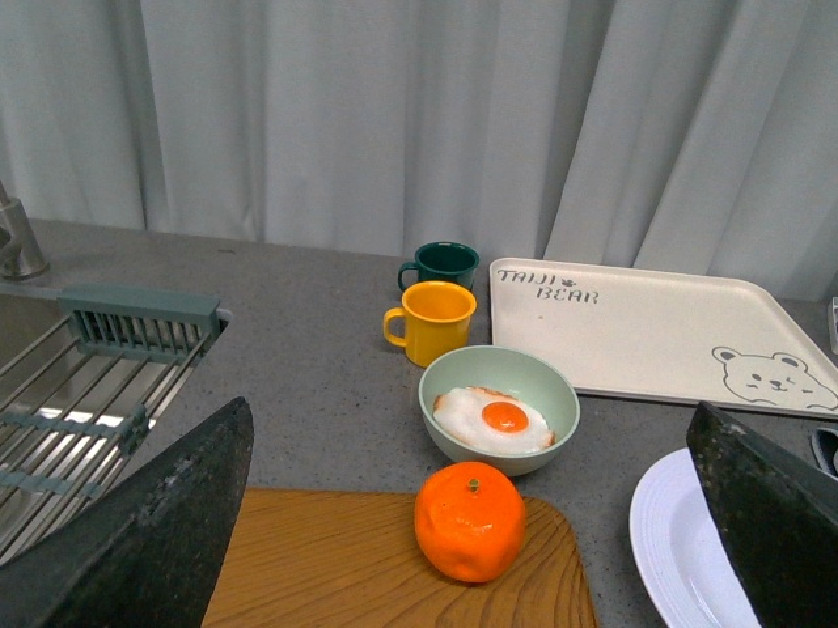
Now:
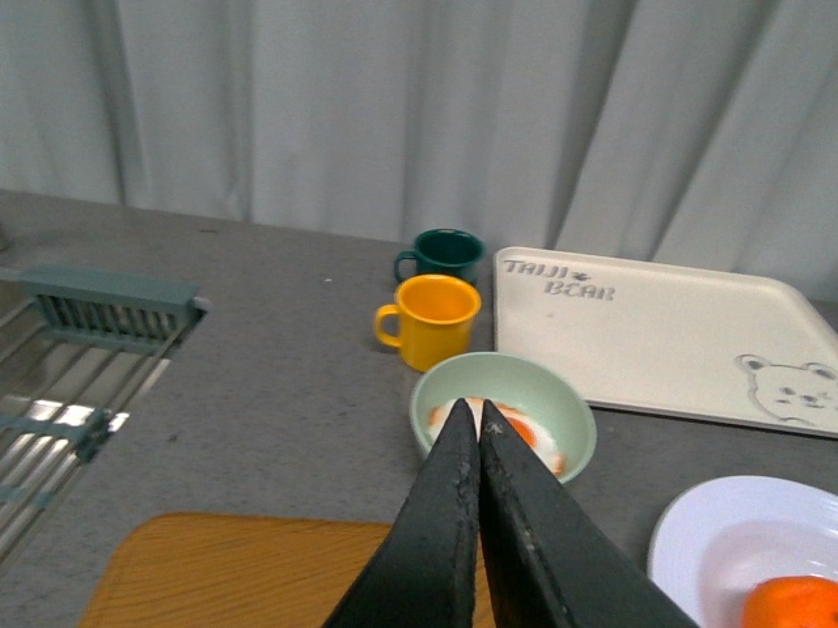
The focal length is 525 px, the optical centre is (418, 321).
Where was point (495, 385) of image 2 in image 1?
[492, 375]
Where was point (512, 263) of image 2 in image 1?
[505, 272]
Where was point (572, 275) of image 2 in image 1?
[560, 282]
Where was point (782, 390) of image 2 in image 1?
[750, 376]
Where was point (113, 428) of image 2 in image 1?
[150, 424]
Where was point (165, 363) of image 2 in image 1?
[190, 370]
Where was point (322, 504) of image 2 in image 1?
[342, 479]
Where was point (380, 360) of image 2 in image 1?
[388, 359]
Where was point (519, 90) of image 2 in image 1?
[505, 117]
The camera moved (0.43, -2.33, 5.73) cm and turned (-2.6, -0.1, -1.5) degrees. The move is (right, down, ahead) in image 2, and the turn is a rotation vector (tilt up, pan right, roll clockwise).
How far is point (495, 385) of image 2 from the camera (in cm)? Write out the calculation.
In image 1: (492, 375)
Lens distortion: small
Without the rotation = (492, 375) rotated by (2.6, 0.1, 1.5) degrees = (492, 353)
Parallax in y = 353 − 385 = -32 px
Pixels from centre = 353 − 321 = 32 px
Depth = (focal length × move down − pixels from centre × move ahead) ÷ parallax = (525 × (-2.33) − 32 × 5.73) ÷ (-32) = (-1223.25 − 183.36) ÷ (-32) = -1406.61 ÷ (-32) = 44.0 cm
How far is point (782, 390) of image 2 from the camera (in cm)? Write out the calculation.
In image 1: (750, 376)
Lens distortion: small
Without the rotation = (750, 376) rotated by (2.6, 0.1, 1.5) degrees = (749, 361)
Parallax in x = 749 − 782 = -33 px
Pixels from centre = 749 − 418 = 331 px
Depth = (focal length × move right − pixels from centre × move ahead) ÷ parallax = (525 × 0.43 − 331 × 5.73) ÷ (-33) = (225.75 − 1896.63) ÷ (-33) = -1670.88 ÷ (-33) = 50.6 cm
